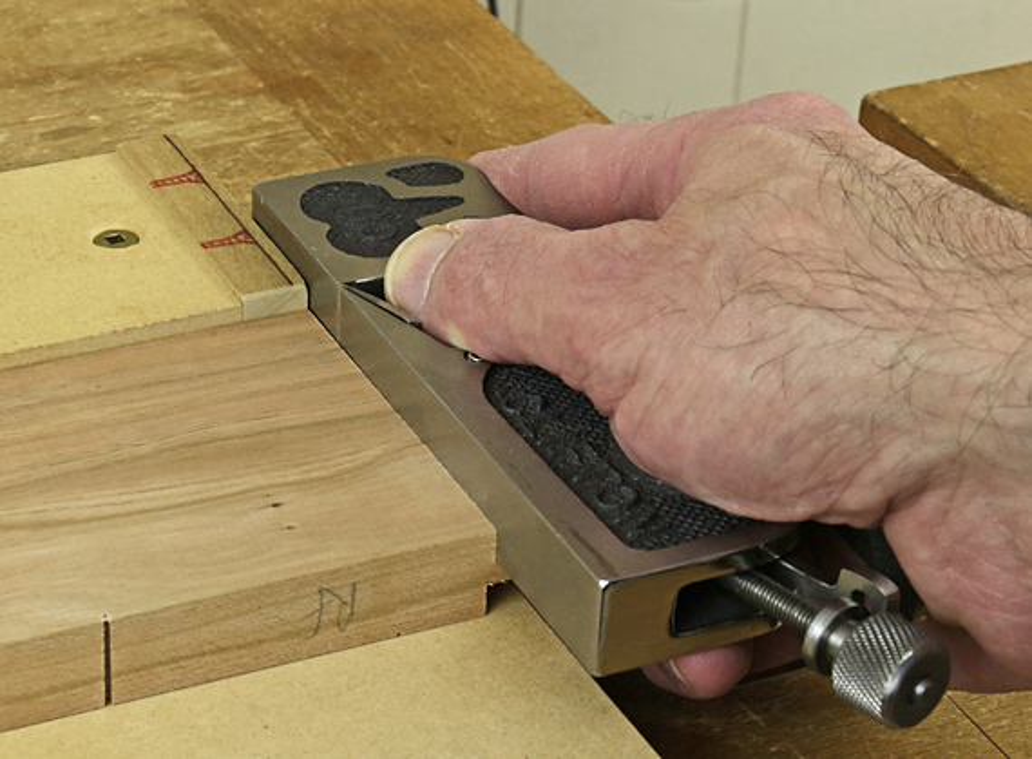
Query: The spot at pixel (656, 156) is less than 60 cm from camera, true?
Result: yep
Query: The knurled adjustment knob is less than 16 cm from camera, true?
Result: nope
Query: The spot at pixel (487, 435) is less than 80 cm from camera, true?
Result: yep
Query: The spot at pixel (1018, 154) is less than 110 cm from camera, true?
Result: yep
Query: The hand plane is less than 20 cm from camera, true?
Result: nope
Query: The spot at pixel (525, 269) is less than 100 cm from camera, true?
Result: yep
